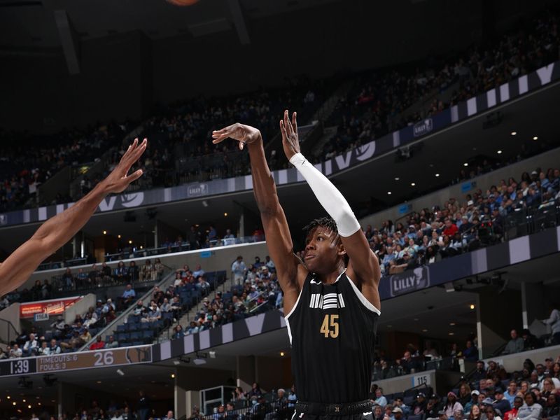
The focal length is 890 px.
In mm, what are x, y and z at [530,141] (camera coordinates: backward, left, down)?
(-34781, -9778, -2667)

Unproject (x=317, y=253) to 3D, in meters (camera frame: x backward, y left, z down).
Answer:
(-5.32, -0.22, 0.26)

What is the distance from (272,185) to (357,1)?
44.9 metres

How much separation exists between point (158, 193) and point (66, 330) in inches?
330

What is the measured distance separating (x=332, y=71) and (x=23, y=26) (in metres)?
18.0

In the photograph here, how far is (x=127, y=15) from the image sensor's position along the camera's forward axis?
164 feet

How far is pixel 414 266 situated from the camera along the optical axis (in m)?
25.6

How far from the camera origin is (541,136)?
3434cm

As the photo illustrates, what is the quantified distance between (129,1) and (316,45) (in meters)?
10.6

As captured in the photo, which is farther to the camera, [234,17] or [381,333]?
[234,17]

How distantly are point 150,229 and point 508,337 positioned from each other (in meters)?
23.3

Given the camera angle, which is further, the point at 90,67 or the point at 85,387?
the point at 90,67

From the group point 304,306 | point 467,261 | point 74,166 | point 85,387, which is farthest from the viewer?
point 74,166

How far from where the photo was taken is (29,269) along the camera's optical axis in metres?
4.21

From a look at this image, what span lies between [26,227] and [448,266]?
26.2 m

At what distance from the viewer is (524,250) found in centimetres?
2288

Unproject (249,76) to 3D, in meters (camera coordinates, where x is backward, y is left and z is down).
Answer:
(-51.78, 1.77, -7.76)

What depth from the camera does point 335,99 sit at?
149 ft

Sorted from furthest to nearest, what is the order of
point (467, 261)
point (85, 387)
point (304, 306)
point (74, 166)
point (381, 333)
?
point (74, 166), point (85, 387), point (381, 333), point (467, 261), point (304, 306)

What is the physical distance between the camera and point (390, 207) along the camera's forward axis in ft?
118

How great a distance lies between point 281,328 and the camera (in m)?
28.8

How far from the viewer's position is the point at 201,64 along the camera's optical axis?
172ft
